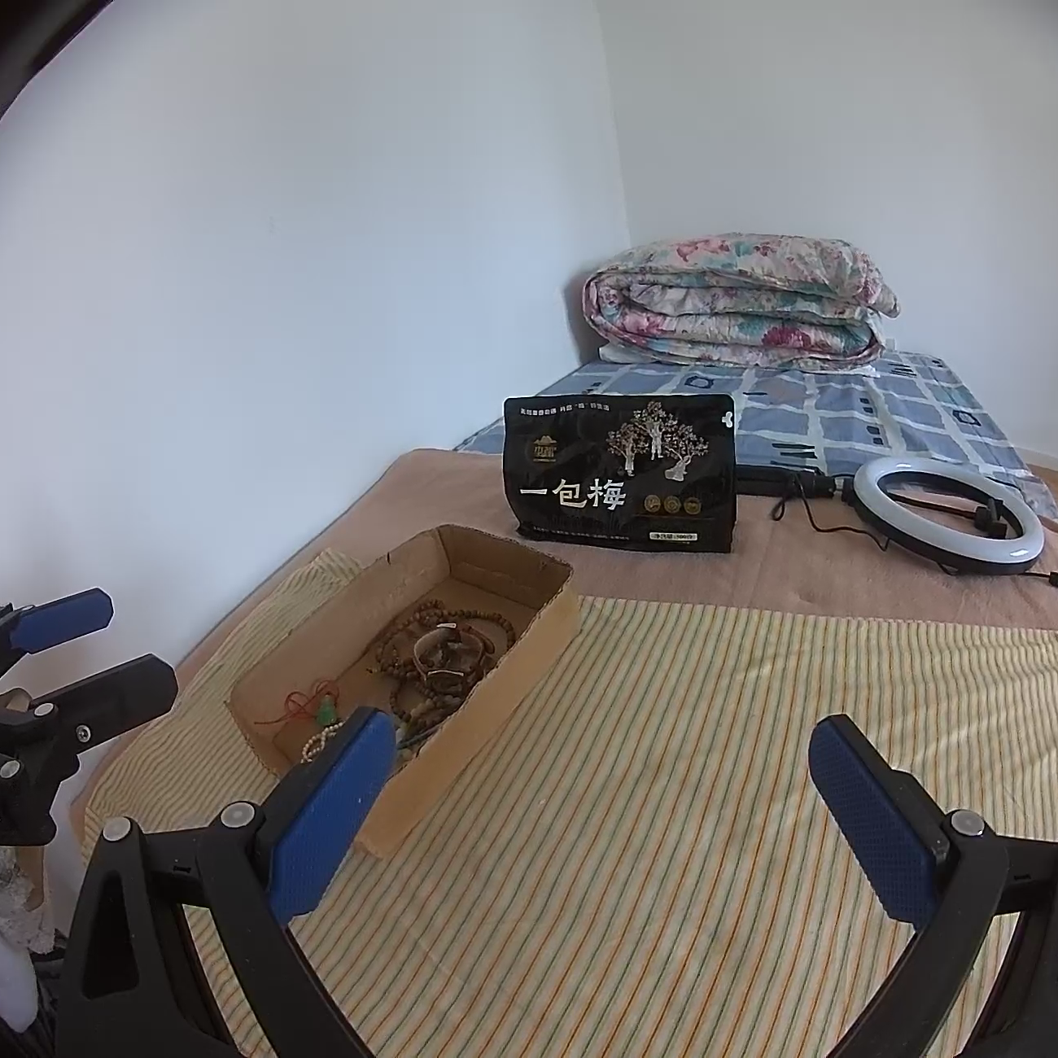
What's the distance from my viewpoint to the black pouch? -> Maybe 49.3 cm.
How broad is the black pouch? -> 15.1 cm wide.
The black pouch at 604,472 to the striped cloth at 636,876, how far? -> 36.6 cm
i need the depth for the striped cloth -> Roughly 24.3 cm from the viewpoint.
